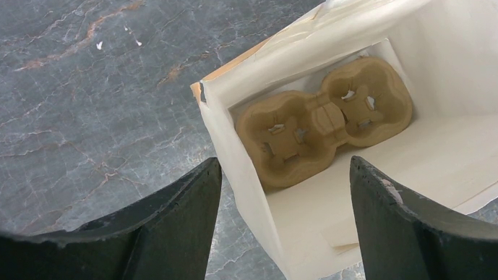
**Question:** What's the forward offset of the paper bag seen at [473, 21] from the fingertips along the tool axis?
[a] 14.1 centimetres
[b] 50.6 centimetres
[c] 33.0 centimetres
[d] 21.6 centimetres
**Answer:** a

**Question:** How far must the arm move sideways so the gripper is aligned with the brown pulp cup carrier, in cm?
**Answer:** right by 1.0 centimetres

**Question:** L/R offset to the paper bag from the tips?
[a] right by 15.2 centimetres
[b] left by 15.2 centimetres
**Answer:** a

**Question:** How much more forward travel do the fingers need to be level with the brown pulp cup carrier?
[a] 6.6 centimetres
[b] 13.6 centimetres
**Answer:** b

